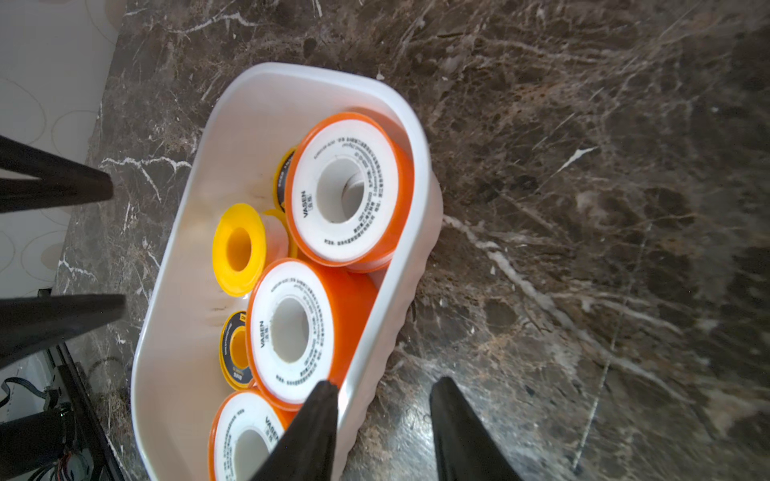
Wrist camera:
To line up with the white plastic rounded tub @ (279,99), the gripper must shift left.
Relative to the end effector, the yellow spool @ (250,236) falls on the left.
To be in line with the orange-rimmed spool @ (311,303), the fingertips should slide 3.8cm left.
Judging by eye, the orange-rimmed spool @ (311,303) is 13.8cm from the camera.
Counting only the direction the gripper points, the white plastic rounded tub @ (279,99) is ahead of the jaw tips by 12.4cm.
